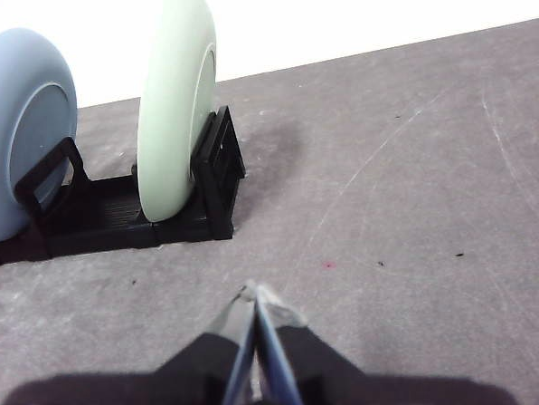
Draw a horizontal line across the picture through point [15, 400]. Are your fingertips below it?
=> no
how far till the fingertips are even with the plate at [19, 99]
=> 22.0 cm
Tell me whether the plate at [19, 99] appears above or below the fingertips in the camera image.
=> above
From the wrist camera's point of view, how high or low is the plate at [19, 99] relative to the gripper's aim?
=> 4.2 cm up
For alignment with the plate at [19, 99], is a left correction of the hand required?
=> yes
